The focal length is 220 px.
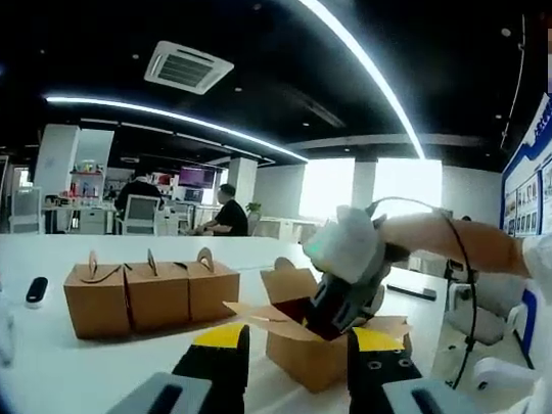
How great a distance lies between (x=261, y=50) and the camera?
202.4 centimetres

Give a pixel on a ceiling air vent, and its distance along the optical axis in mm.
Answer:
(186,67), 1948 mm

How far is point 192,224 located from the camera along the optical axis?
3.810 metres

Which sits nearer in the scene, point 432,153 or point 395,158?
point 432,153

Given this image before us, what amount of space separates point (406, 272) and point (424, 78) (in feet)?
7.899

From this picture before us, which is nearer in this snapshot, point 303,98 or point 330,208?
point 303,98

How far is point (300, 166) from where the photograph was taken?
18.062 ft

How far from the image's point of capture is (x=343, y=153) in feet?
16.062

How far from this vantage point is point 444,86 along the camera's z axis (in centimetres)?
173.6

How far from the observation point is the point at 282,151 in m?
5.135

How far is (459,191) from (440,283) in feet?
12.638

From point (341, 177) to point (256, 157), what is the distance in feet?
8.145

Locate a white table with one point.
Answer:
(42, 371)

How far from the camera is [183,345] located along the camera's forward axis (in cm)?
23.7

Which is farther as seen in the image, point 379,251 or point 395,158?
point 395,158

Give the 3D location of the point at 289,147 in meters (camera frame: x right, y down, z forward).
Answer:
(0.318, -1.444, 5.109)

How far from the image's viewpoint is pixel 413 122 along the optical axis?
283.1 cm

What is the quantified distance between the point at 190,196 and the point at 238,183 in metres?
2.465

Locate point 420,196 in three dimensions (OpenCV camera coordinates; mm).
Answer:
(2880, -281, 3635)
